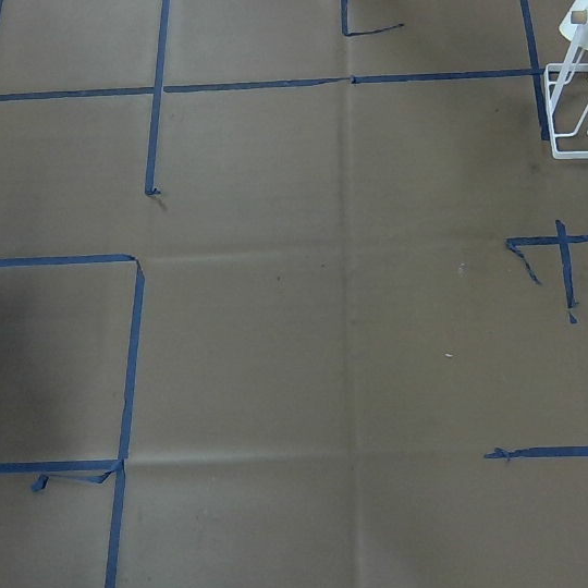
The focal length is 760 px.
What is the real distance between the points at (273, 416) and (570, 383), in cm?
31.5
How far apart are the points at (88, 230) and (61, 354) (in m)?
0.153
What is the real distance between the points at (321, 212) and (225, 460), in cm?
30.4
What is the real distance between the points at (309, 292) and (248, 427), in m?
0.165
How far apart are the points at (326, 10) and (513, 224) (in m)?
0.399
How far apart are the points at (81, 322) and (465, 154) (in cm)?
49.7
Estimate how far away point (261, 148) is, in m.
0.949
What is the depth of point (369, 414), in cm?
80.1
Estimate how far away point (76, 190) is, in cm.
94.1
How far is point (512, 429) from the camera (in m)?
0.791
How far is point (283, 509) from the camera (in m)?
0.770
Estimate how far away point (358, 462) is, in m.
0.783
